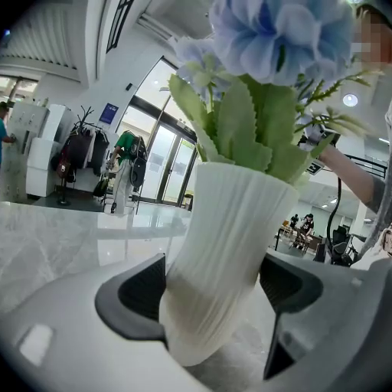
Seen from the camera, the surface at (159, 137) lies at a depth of 3.2 meters.
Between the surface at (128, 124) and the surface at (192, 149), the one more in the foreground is the surface at (128, 124).
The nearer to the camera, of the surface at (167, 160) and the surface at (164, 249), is the surface at (164, 249).
